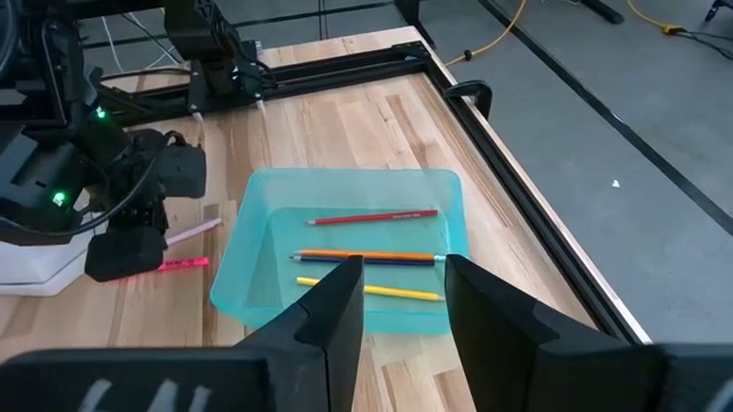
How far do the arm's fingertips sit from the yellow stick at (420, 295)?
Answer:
0.323 metres
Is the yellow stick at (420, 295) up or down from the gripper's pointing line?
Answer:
down
